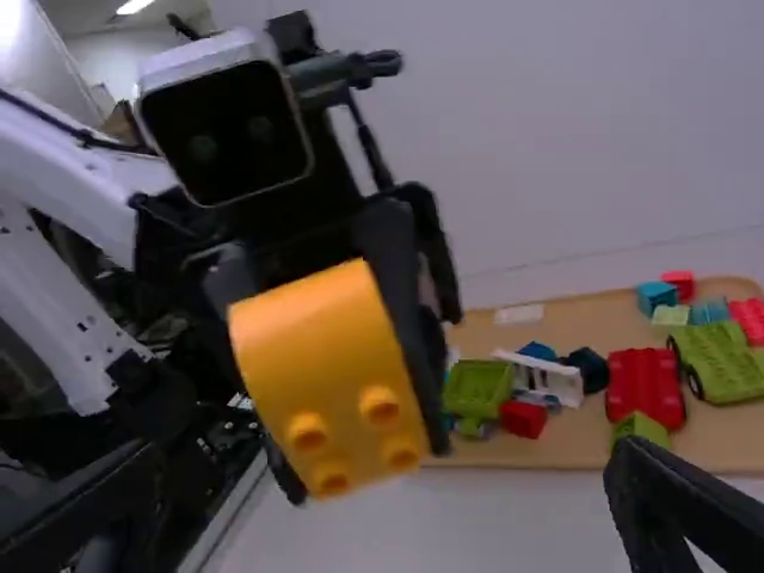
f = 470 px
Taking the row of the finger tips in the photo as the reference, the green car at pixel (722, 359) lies above it.
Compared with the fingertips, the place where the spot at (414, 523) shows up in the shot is lower.
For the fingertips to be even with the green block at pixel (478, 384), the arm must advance 327 millimetres.
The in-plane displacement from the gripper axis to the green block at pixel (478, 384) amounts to 96 millimetres to the right and 227 millimetres down.
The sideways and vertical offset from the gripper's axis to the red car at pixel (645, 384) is 233 millimetres to the right and 184 millimetres down.
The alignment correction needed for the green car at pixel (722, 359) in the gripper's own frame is 302 millimetres to the right and 163 millimetres down.
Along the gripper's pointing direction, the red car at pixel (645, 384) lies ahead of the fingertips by 270 millimetres.
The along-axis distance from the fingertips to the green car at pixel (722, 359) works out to 278 millimetres.
